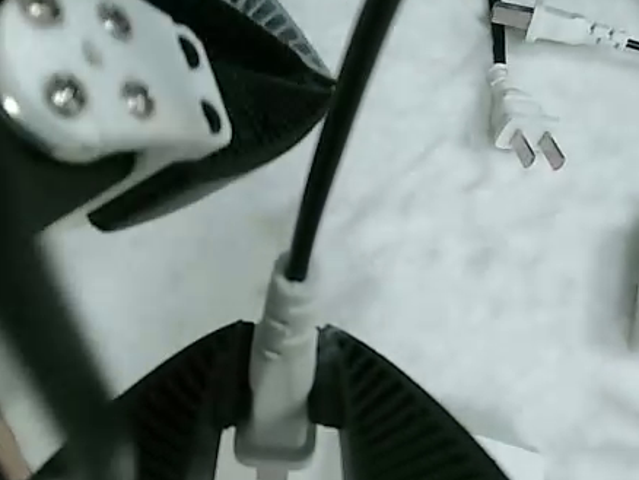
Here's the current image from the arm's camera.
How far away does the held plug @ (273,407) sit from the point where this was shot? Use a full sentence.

The held plug @ (273,407) sits 12.6 cm from the camera.

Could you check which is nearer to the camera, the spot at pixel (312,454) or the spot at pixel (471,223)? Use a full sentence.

Measured from the camera, the closer of the spot at pixel (312,454) and the spot at pixel (471,223) is the spot at pixel (312,454).

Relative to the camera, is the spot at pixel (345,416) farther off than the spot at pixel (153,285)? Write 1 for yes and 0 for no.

0

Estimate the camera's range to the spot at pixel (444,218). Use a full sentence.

The range from the camera to the spot at pixel (444,218) is 25.4 cm.

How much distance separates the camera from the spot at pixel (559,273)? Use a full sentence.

The z-distance from the camera to the spot at pixel (559,273) is 24.0 cm.

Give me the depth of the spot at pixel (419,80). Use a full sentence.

The distance from the camera to the spot at pixel (419,80) is 28.5 cm.

